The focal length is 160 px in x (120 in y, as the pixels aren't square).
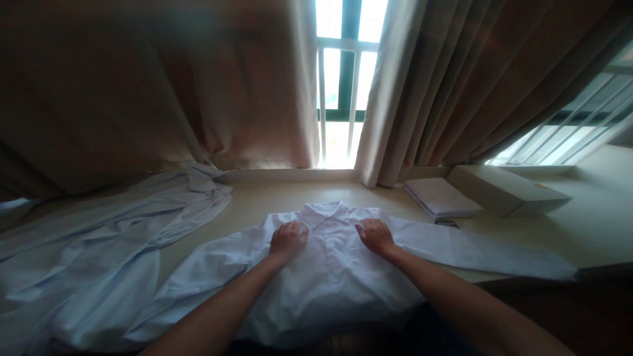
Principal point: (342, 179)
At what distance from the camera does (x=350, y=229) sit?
0.53m

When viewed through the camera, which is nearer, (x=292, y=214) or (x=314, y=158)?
(x=292, y=214)

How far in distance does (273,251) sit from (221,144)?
2.079 ft

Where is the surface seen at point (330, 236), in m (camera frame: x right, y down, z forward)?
(-0.039, 0.243, 0.499)

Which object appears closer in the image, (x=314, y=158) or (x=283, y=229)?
(x=283, y=229)

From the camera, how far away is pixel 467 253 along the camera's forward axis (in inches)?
18.49

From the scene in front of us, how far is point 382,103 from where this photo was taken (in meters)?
0.55

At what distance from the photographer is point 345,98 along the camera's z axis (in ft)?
2.20

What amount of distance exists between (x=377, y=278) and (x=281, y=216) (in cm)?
38.9

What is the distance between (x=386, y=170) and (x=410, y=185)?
17.2cm

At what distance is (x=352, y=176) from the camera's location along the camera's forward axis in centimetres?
79.2

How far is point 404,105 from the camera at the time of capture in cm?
52.7

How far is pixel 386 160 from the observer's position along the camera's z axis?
67.3cm

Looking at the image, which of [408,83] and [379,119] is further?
[379,119]

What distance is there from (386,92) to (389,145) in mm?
238

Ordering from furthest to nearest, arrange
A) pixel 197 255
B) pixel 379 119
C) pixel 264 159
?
pixel 264 159
pixel 379 119
pixel 197 255

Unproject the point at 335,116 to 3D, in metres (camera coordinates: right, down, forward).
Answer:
(-0.035, -0.410, 0.764)

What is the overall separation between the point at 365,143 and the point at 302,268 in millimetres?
609

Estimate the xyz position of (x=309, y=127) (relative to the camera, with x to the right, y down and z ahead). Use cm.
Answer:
(-13.7, -28.4, 65.2)

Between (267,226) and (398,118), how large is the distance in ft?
2.19

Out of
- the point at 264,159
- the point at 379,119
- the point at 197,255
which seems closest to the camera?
the point at 197,255

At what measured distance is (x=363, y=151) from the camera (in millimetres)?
698

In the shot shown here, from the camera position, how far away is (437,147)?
2.600 ft
